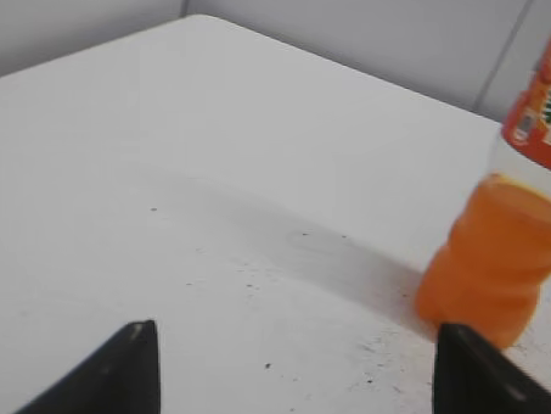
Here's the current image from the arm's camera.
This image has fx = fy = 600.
(1) Now find how far the bottle at pixel [538, 214] is from the spot at [67, 164]. Round it. Tell me briefly.
Solution: About 0.32 m apart.
(2) Camera distance of the spot at [110, 278]? Round it. Tell me briefly.
Solution: It's about 0.35 m away.
(3) Is the spot at [175, 303] set back farther from the camera than the spot at [367, 65]? Reply YES or NO.
Solution: NO
